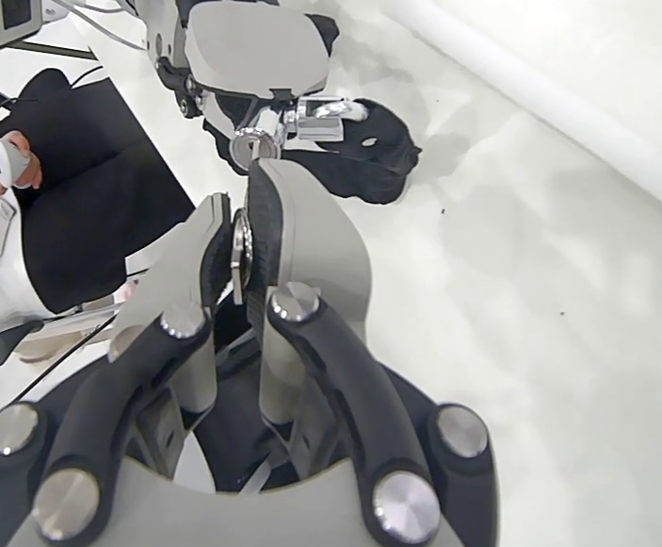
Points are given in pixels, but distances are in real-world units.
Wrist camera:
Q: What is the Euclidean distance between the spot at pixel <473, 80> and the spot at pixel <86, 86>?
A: about 66.2cm
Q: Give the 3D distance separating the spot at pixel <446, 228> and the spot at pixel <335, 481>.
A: about 24.1cm
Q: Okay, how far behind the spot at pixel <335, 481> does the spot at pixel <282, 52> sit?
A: about 10.0cm
